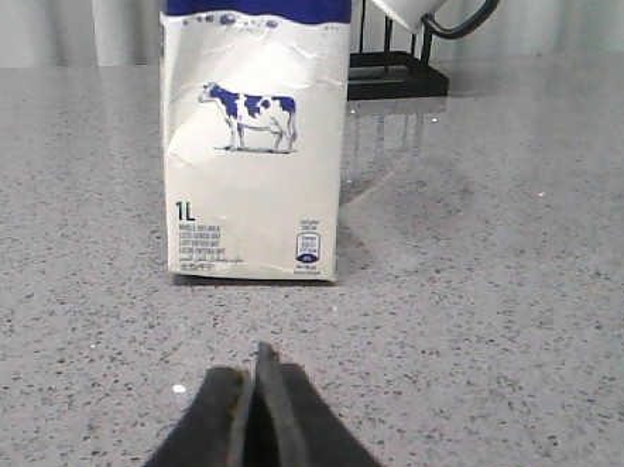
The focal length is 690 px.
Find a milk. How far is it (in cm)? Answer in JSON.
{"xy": [256, 17], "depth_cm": 25.6}
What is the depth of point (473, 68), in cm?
70.0
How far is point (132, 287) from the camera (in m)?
0.306
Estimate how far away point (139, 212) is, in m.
0.384
